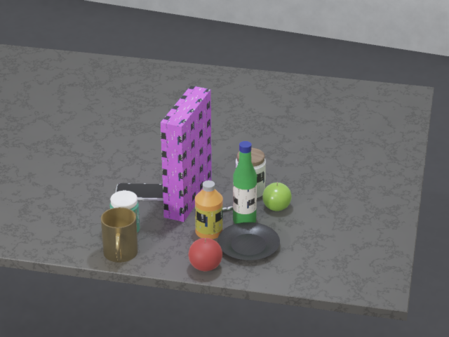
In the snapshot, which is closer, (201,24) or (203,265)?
(203,265)

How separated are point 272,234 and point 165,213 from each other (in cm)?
28.6

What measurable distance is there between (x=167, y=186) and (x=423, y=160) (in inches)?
29.79

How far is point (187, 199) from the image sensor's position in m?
2.972

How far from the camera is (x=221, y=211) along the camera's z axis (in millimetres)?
2895

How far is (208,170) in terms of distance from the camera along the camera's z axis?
3.081m

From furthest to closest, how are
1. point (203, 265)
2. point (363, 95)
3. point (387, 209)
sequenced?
point (363, 95) → point (387, 209) → point (203, 265)

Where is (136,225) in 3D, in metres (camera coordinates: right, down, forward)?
(-0.215, 0.138, 2.830)

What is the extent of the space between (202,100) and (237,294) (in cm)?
50.6

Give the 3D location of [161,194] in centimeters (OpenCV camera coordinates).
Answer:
(-16.8, 6.8, 307.0)

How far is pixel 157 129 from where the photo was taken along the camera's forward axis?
335.7 centimetres

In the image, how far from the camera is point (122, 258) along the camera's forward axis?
283.6 centimetres

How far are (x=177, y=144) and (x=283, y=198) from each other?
12.83 inches

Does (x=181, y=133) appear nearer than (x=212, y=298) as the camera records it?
Yes

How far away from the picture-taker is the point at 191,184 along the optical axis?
2.980 m

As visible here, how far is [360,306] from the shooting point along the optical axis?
2708mm

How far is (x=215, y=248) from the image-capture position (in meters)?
2.780
